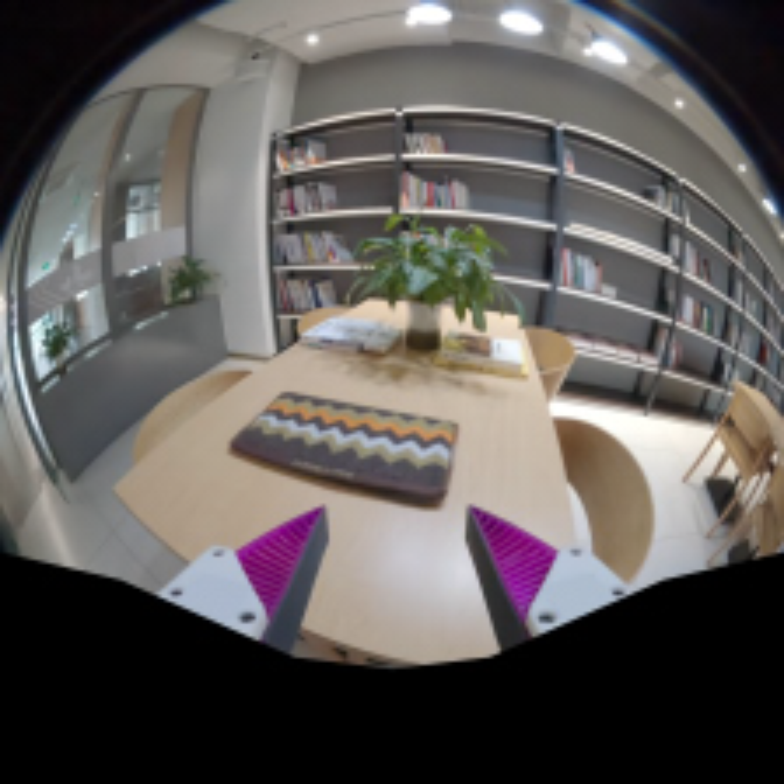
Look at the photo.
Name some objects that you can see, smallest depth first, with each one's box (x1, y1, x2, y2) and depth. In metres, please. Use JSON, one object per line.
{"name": "zigzag patterned mat", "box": [231, 392, 458, 500], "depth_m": 0.436}
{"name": "wooden chair", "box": [553, 420, 654, 581], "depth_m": 0.450}
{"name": "wooden chair", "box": [133, 371, 252, 466], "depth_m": 0.622}
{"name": "yellow book", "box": [434, 332, 528, 378], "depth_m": 0.709}
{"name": "magazine", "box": [301, 318, 399, 354], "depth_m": 0.828}
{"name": "wooden chair", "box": [525, 329, 578, 399], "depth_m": 1.053}
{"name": "wooden chair", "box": [298, 308, 350, 336], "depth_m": 1.198}
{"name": "green potted plant", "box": [168, 256, 217, 304], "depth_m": 2.075}

